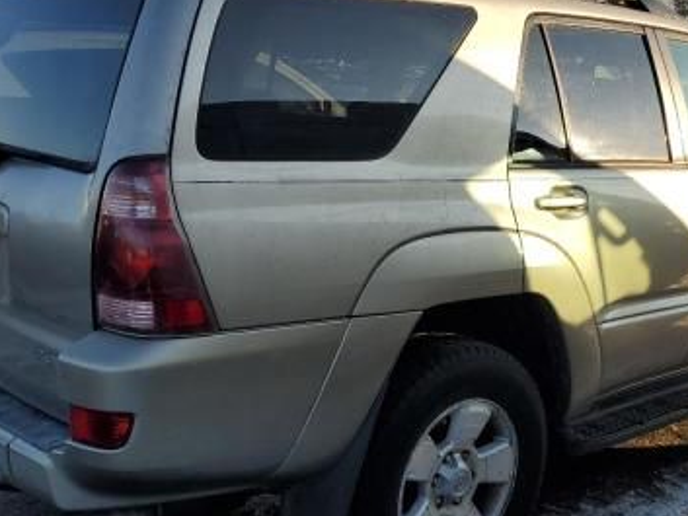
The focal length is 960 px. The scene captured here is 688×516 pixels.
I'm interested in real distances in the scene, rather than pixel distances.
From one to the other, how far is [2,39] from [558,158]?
5.87 ft

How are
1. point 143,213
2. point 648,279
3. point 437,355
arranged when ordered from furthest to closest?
point 648,279
point 437,355
point 143,213

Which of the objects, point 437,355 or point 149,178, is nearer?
point 149,178

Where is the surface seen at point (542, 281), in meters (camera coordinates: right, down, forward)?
(0.61, 0.07, 2.93)

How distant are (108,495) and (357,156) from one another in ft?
3.46

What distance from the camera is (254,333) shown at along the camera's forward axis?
2367mm

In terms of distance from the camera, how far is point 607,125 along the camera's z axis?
10.8 ft

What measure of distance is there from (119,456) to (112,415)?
100 millimetres

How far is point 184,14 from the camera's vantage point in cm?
235

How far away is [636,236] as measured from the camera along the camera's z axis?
3.27 meters

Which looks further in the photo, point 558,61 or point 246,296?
point 558,61

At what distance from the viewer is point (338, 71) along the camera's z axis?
2.60 m

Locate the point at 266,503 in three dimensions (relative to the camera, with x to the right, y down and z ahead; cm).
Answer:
(-29, 92, 366)

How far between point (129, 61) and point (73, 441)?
0.92m

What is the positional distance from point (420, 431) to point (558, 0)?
61.0 inches

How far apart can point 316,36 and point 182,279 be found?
77cm

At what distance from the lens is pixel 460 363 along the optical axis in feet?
9.11

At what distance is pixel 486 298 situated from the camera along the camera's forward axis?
288 centimetres

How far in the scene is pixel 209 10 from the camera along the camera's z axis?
93.8 inches

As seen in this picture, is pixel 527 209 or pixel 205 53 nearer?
pixel 205 53

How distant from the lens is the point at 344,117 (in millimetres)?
2579

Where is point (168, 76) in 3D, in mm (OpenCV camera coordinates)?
(-408, -425, 2313)

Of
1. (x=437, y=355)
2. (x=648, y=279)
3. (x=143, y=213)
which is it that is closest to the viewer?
(x=143, y=213)
